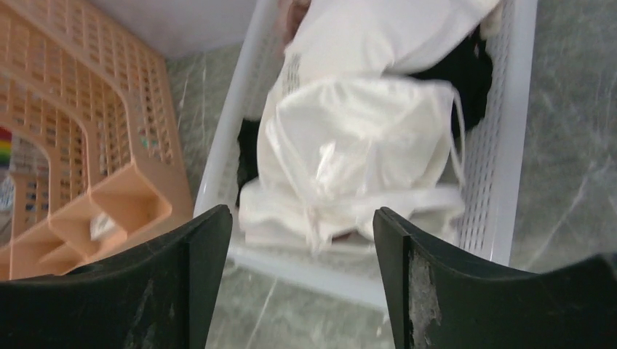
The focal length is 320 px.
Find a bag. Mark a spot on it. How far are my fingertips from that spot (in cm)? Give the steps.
Where the fingertips would meet: pixel (302, 212), depth ~ 14.9 cm
Bag: pixel (359, 136), depth ~ 24.6 cm
Ahead = object depth - fingertip depth = 24.6 - 14.9 = 9.7 cm
Right of the fingertips ~ 4.1 cm
Down from the fingertips ~ -4.7 cm
Distance = sqrt(ahead**2 + right**2 + down**2) = sqrt(9.7**2 + 4.1**2 + (-4.7)**2) = 11.5 cm
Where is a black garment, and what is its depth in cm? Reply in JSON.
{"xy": [463, 68], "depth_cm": 26.1}
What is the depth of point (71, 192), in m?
0.470
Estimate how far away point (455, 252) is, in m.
0.088
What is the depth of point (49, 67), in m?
0.436
